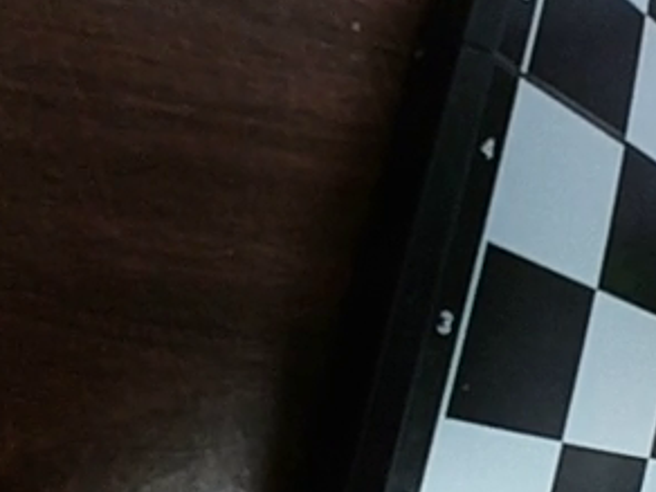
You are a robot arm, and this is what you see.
- Along the viewing direction, how far away is the surface at (64,418)? No need to be exact.
- Roughly 11 centimeters.
- Depth estimate for the surface at (600,340), please. No need to be exact.
- Roughly 15 centimeters.
- The surface at (162,120) is how far from the camera? No need to be exact.
- Roughly 12 centimeters.
- How far does the camera sit from the surface at (194,468)? No need to be exact.
- Roughly 12 centimeters.
- Checking: how far is the surface at (50,34) from my camera right now? No need to be exact.
- Roughly 11 centimeters.
- What's the spatial distance between the surface at (250,73) and the surface at (600,340)? No need to be exact.
- Roughly 9 centimeters.
